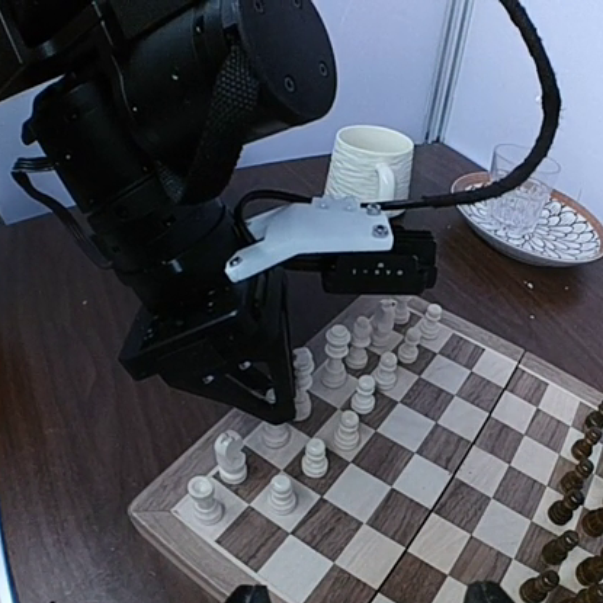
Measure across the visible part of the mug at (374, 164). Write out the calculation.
True span ~ 9.1 cm
Endpoints: (331, 156), (410, 172)
Span in pixels = sqrt((410 - 331)**2 + (172 - 156)**2) = 81 px
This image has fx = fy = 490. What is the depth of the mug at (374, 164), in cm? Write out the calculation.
Depth = focal length * true span / span in pixels = 490 * 9.1 / 81 = 55.0 cm
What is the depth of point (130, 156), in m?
0.17
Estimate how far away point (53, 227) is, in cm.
48.7
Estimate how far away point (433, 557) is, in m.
0.26
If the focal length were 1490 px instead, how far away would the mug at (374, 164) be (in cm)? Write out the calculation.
Depth = focal length * true span / span in pixels = 1490 * 9.1 / 81 = 167.4 cm
